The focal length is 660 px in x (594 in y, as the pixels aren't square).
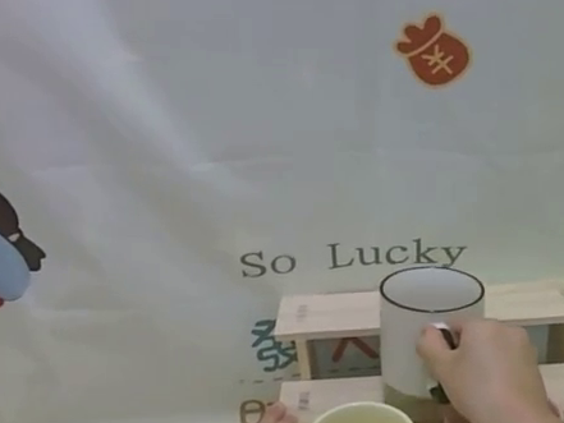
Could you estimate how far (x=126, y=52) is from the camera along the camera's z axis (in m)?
0.527

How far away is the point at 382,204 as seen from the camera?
59.4 cm

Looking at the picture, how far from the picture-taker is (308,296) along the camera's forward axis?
0.629 meters

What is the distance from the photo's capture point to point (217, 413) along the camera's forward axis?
716 mm

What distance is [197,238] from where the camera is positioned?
613 mm

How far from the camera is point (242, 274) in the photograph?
0.632 metres

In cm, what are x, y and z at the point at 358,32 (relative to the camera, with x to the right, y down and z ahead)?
(6.0, -15.5, 51.7)

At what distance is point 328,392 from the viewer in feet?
1.946

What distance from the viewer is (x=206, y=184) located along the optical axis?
58.4 cm

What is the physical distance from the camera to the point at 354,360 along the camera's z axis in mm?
687
